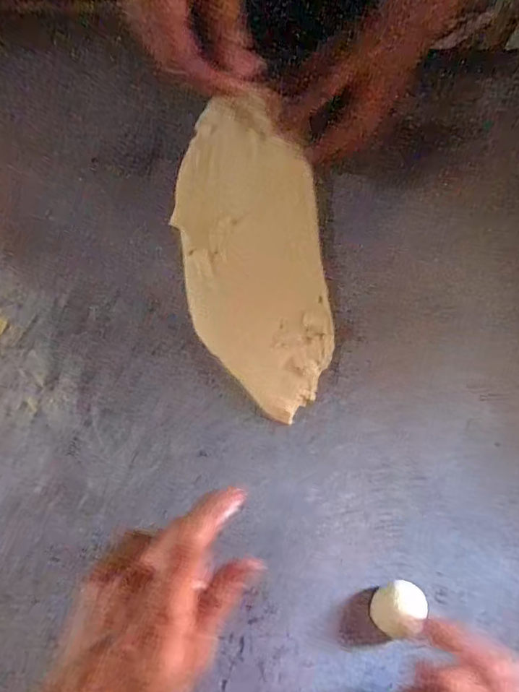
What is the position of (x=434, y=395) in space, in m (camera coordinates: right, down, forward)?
(0.128, 0.036, 0.365)

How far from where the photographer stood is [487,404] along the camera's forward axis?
1.201 ft

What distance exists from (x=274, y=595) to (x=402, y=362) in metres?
0.186

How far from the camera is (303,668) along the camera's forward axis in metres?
0.304

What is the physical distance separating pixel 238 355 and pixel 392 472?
138mm

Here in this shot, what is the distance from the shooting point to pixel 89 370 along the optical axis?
367 mm

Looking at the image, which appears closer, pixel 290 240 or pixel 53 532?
pixel 53 532

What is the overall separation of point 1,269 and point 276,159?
243 millimetres

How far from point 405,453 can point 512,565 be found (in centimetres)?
9.9

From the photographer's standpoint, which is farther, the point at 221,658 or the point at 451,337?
the point at 451,337

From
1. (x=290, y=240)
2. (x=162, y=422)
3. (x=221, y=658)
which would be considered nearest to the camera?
(x=221, y=658)

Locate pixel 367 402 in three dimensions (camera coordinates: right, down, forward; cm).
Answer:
(7.8, 4.1, 36.0)

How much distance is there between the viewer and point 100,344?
374 mm

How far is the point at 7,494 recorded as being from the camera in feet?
1.104

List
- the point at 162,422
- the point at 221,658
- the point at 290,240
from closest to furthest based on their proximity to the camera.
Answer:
the point at 221,658
the point at 162,422
the point at 290,240

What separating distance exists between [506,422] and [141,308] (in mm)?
288

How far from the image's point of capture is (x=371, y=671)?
303mm

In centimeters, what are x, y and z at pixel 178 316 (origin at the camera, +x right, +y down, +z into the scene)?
(-6.3, -2.3, 38.7)

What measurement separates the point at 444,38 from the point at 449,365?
0.273 metres

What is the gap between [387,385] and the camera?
366 millimetres

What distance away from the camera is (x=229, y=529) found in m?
0.330

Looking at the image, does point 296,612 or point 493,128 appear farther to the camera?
point 493,128

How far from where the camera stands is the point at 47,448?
1.141 feet
